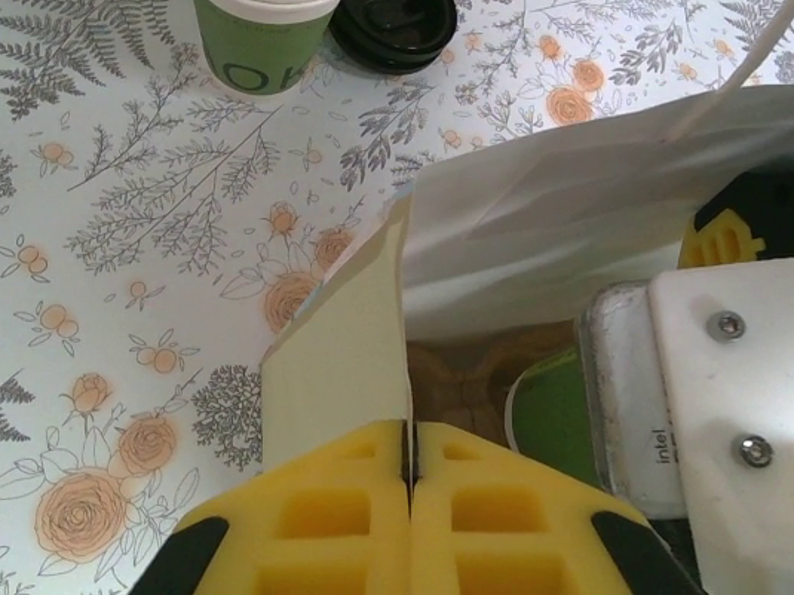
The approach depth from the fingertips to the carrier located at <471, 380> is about 18.2 cm.
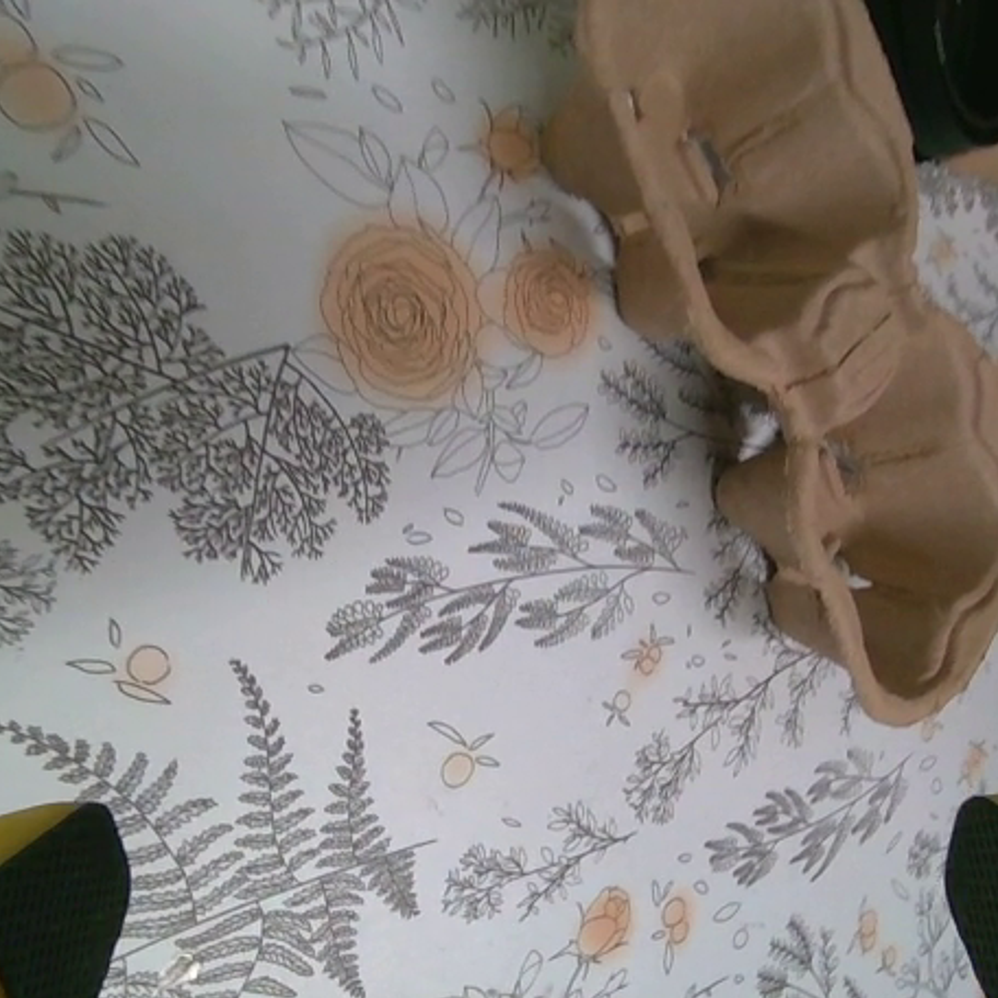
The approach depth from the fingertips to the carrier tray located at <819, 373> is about 13.6 cm.
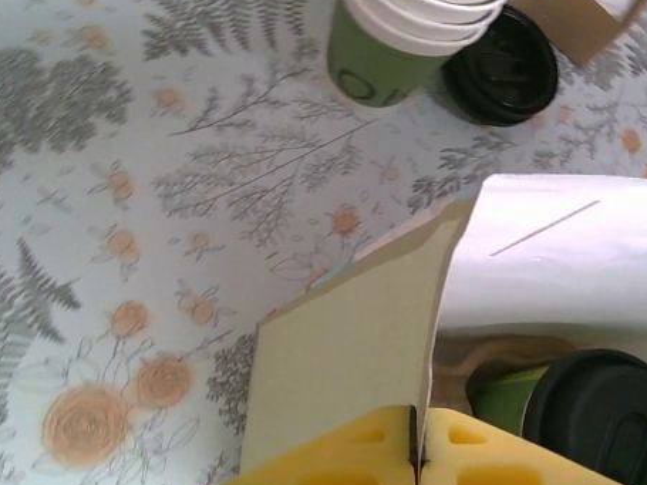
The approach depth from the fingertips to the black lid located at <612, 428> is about 11.8 cm.
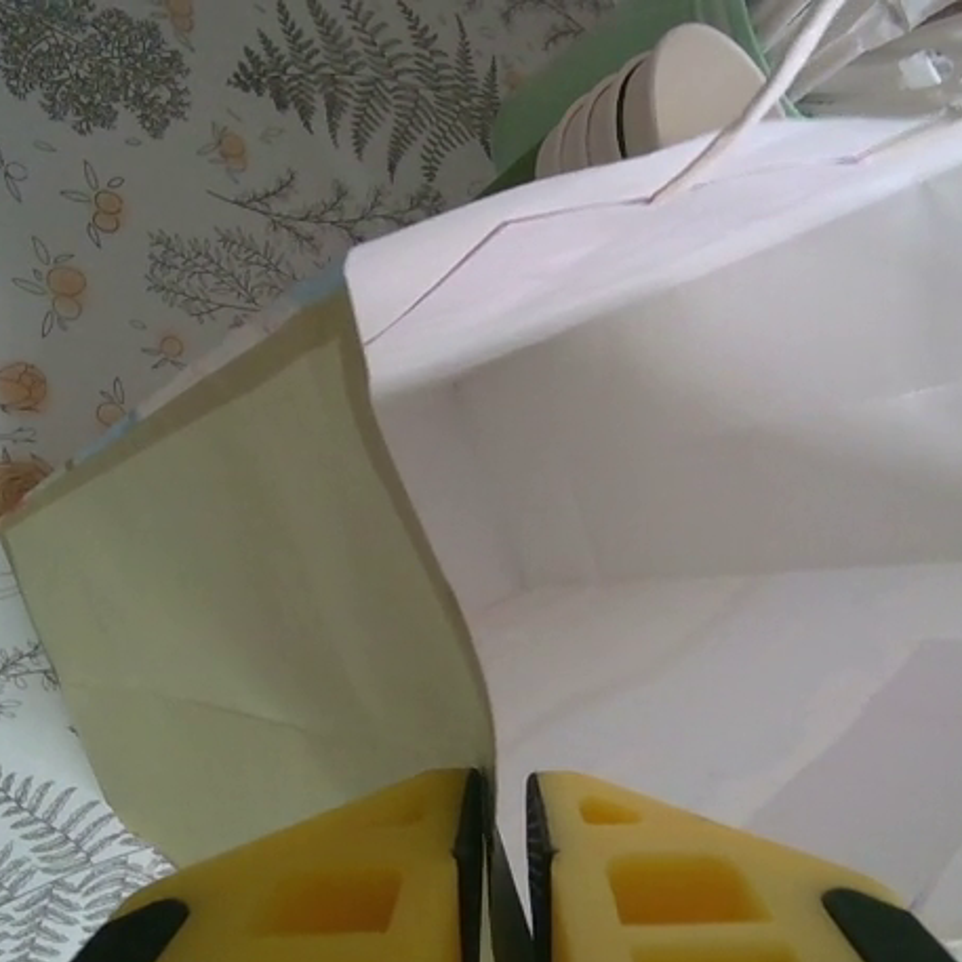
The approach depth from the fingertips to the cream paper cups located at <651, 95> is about 23.8 cm.
